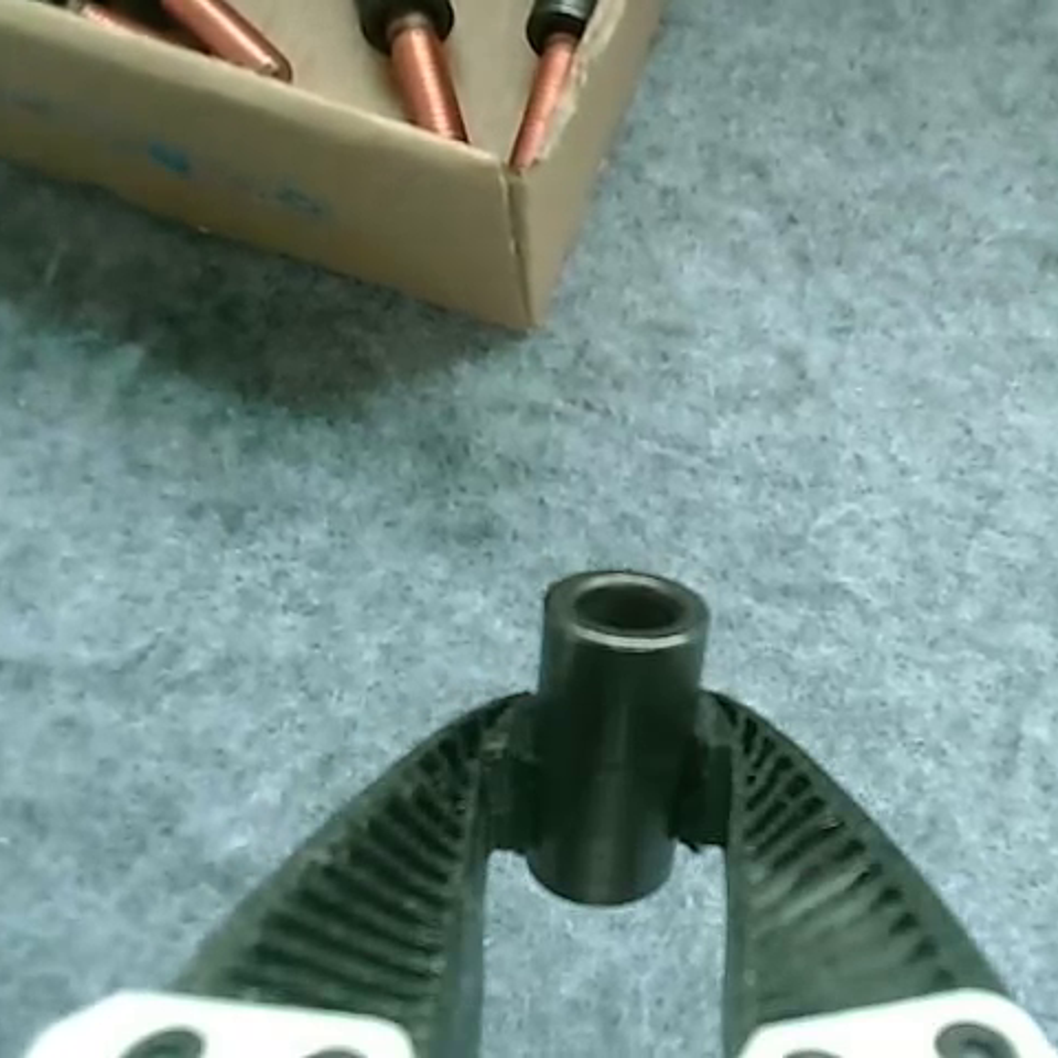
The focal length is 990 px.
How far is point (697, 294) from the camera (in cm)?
19.2
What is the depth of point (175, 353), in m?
0.18
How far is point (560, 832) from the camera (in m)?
0.11
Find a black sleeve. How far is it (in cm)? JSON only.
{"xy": [618, 741], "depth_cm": 10.8}
